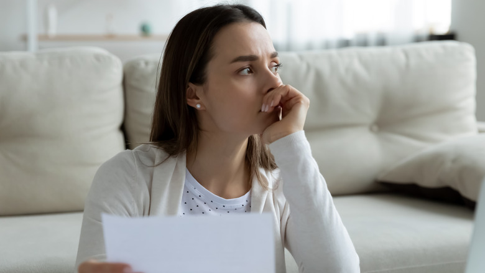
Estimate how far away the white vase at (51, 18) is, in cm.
375.8
